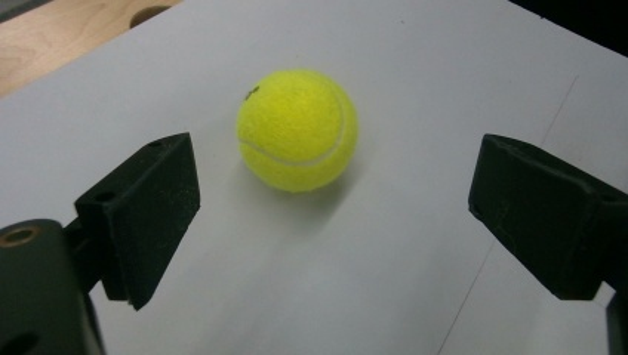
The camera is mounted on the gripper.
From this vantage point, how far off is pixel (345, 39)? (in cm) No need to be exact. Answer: Roughly 27 centimeters.
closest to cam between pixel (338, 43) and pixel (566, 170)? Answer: Pixel (566, 170).
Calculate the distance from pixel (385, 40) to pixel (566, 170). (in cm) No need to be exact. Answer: Roughly 24 centimeters.
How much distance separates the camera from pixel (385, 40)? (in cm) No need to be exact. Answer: Roughly 28 centimeters.
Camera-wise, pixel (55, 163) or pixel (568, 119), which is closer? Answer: Pixel (55, 163).
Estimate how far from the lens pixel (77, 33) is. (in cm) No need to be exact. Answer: Roughly 27 centimeters.
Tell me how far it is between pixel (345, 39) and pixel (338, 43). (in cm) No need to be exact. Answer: Roughly 1 centimeter.
